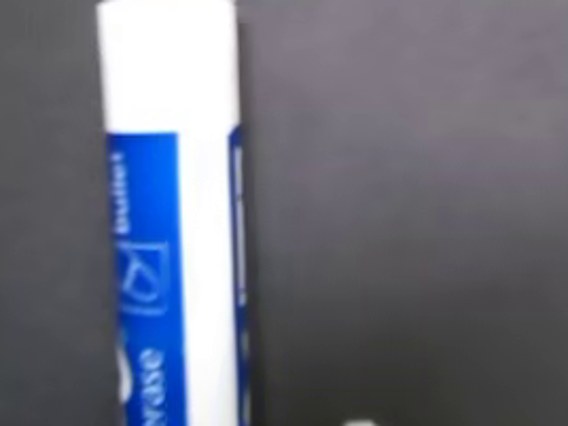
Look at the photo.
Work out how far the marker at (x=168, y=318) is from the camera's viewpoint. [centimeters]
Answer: 9.6 cm.
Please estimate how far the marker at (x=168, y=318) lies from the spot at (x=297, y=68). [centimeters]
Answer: 3.8 cm.
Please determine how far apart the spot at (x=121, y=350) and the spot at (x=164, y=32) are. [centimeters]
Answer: 4.2 cm.
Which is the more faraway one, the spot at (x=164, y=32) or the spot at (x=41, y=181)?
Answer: The spot at (x=41, y=181).
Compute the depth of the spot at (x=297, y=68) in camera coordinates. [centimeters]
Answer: 10.2 cm.
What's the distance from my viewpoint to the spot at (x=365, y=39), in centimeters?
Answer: 9.9 cm.
